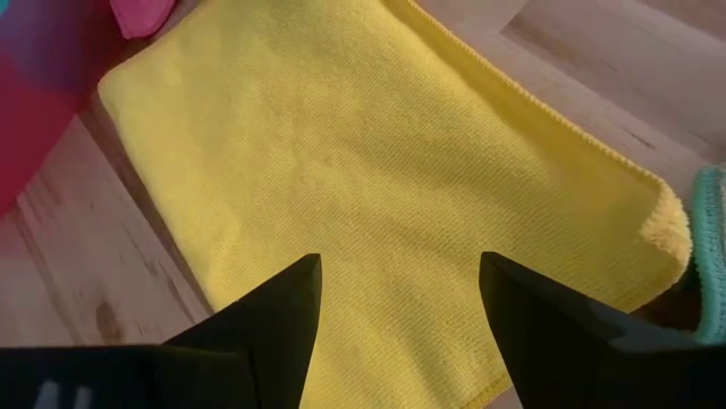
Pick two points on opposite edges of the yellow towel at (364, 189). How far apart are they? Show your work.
Physical size ≈ 20.6 cm
Edge pixels: (205, 291), (522, 90)
Apparent size = √((522 - 205)² + (291 - 90)²) = 375 px
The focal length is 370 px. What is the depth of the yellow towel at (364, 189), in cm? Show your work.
Depth = focal length × physical size / apparent size = 370 × 20.6 / 375 = 20.3 cm
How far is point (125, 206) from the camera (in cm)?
25.6
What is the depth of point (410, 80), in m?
0.20
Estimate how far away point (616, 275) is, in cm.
14.6
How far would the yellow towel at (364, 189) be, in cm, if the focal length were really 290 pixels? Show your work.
Depth = focal length × physical size / apparent size = 290 × 20.6 / 375 = 15.9 cm
